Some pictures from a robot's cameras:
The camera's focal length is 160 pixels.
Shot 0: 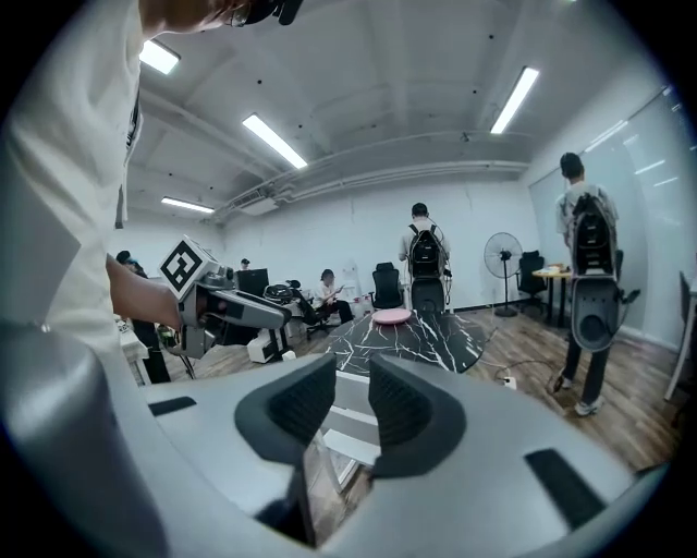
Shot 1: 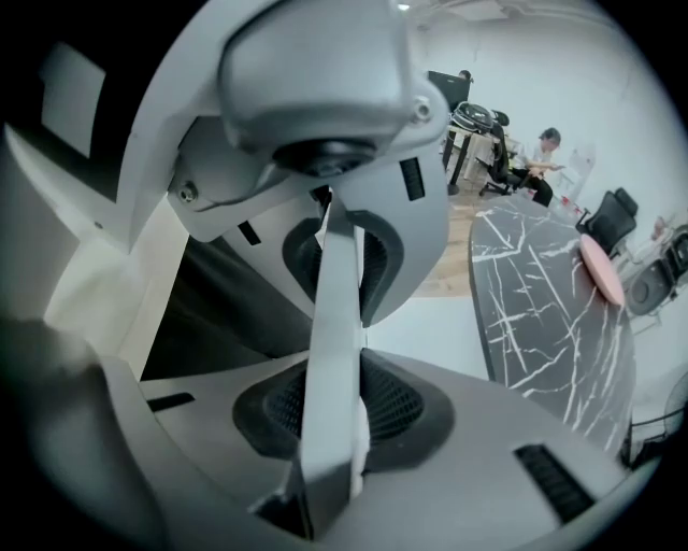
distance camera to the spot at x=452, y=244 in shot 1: 1.2 m.
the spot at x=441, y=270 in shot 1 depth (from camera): 1.0 m.
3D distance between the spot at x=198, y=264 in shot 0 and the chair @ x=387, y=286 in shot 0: 3.0 m.
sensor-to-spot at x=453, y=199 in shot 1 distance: 1.5 m.
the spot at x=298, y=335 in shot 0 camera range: 2.8 m.
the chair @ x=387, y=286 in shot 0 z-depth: 3.0 m.
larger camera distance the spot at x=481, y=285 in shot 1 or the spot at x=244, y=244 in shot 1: The spot at x=481, y=285 in shot 1.
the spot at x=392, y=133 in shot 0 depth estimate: 2.6 m.
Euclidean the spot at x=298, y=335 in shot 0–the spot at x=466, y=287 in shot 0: 3.2 m.
